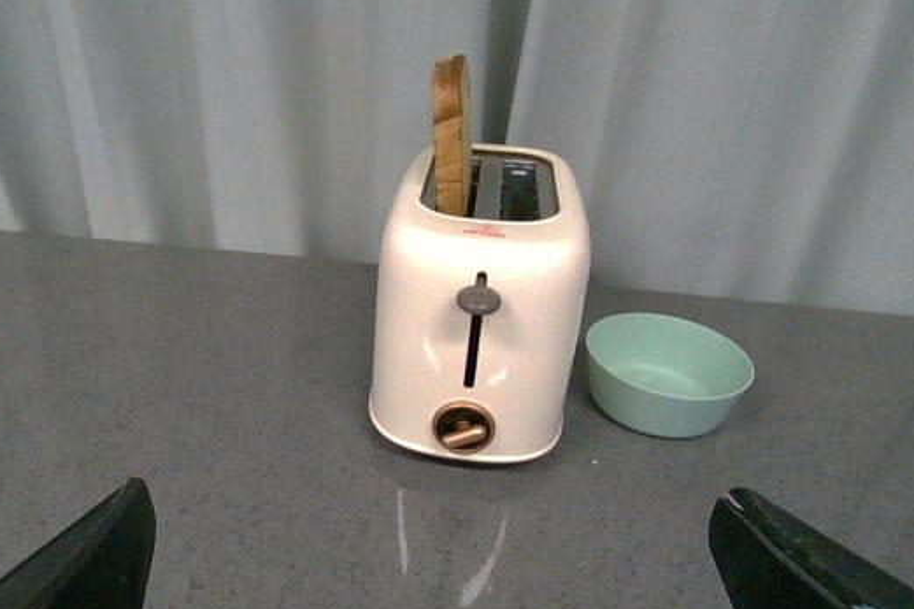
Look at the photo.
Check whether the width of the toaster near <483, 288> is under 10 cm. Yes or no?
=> No.
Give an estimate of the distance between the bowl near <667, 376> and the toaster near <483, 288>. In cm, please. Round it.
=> Approximately 27 cm.
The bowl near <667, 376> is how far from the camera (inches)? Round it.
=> Approximately 23 in.
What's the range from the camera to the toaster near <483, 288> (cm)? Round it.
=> Approximately 38 cm.
